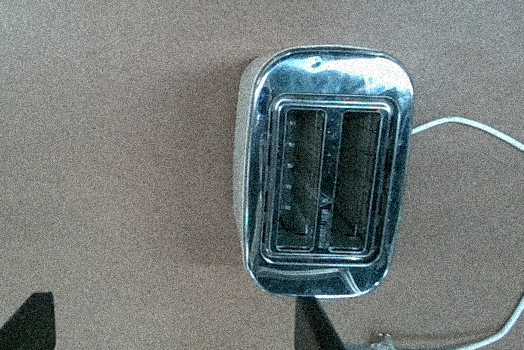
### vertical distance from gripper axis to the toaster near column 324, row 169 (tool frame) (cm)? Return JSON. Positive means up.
{"up_cm": 2.0}

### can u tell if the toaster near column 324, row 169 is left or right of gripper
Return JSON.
{"value": "right"}

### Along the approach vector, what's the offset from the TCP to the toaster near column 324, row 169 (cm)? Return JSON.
{"value_cm": 22.7}

